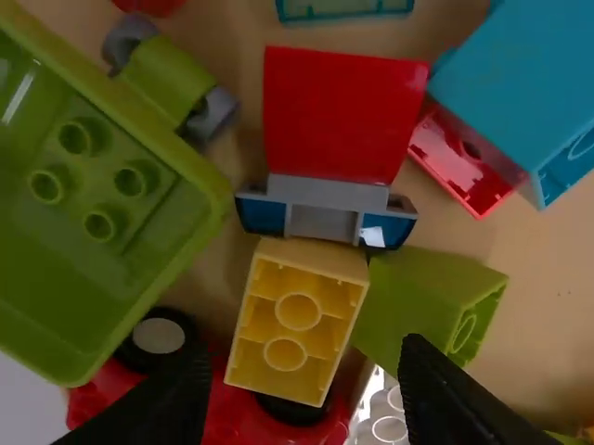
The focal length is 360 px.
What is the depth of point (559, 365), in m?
0.133
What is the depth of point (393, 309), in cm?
10.6
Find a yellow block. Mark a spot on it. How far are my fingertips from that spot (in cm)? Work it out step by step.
Where the fingertips would meet: pixel (306, 357), depth ≈ 9.5 cm
Yellow block: pixel (306, 289), depth ≈ 9.6 cm
Ahead = object depth - fingertip depth = 9.6 - 9.5 = 0.1 cm
Right of the fingertips ≈ 0.0 cm
Down from the fingertips ≈ -1.8 cm
Distance = sqrt(ahead^2 + right^2 + down^2) = sqrt(0.1^2 + 0.0^2 + (-1.8)^2) = 1.8 cm
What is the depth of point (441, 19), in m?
0.093
